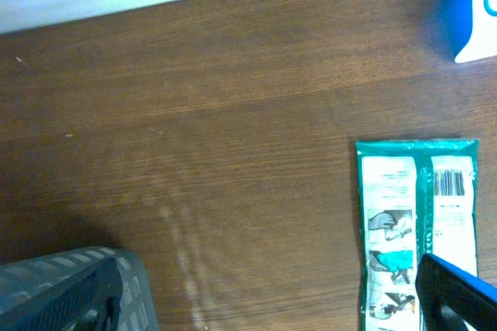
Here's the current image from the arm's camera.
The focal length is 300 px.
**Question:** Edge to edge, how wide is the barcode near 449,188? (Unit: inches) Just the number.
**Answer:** 1.3

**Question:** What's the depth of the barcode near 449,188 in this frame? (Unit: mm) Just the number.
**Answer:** 346

